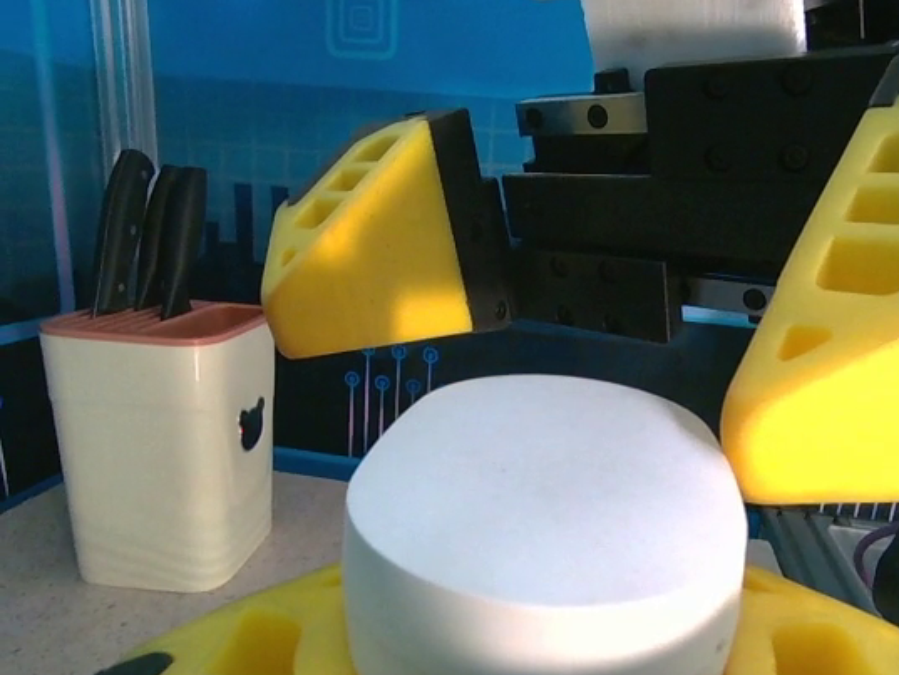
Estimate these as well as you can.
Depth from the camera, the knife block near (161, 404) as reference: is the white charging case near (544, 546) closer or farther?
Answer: Closer.
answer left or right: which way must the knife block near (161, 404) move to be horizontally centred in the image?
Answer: Right.
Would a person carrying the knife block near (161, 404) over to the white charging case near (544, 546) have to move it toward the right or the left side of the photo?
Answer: Right.
